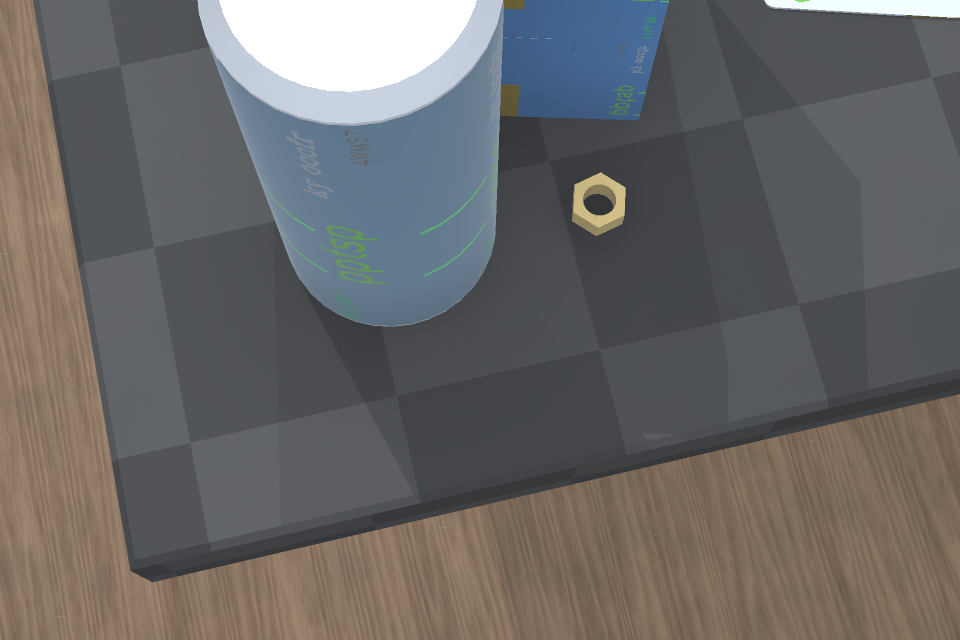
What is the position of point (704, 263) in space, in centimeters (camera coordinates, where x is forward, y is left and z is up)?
(38.5, -5.7, 1.4)

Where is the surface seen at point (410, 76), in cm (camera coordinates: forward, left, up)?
(25.3, 1.2, 4.0)

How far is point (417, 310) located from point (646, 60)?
8.1 centimetres

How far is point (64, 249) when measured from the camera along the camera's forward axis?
1.366 m

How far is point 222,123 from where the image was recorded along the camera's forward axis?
1.297 feet

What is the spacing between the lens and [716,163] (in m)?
0.393

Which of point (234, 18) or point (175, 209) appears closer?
point (234, 18)

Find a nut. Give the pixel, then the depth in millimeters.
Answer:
(604, 189), 386 millimeters

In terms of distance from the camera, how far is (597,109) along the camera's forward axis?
1.277 feet

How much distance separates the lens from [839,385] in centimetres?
37.7

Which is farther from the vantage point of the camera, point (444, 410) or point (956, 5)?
point (956, 5)

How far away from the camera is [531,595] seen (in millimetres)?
1283

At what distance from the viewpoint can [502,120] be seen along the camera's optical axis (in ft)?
1.299

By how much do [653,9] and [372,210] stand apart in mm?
86

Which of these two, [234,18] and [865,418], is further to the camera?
[865,418]

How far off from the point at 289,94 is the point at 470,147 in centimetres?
4.7

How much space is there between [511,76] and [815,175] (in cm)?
8.4

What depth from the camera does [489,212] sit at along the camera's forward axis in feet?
1.134
